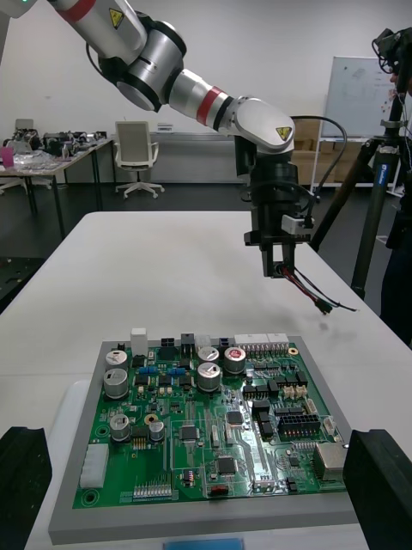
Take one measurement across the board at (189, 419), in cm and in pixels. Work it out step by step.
Actual size: about 17.0 cm
Opposite edges: (92, 426), (328, 411)
Size in the image = sqrt((328 - 92)^2 + (426 - 411)^2) = 236 px
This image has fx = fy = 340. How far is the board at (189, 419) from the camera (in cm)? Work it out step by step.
Distance from the camera = focal length * actual size / size in the image = 340 * 17.0 / 236 = 24.5 cm
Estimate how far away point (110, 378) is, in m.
0.25
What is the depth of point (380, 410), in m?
0.43
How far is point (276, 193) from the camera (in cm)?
57.8
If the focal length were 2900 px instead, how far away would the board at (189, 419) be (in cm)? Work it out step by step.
Distance from the camera = focal length * actual size / size in the image = 2900 * 17.0 / 236 = 208.9 cm
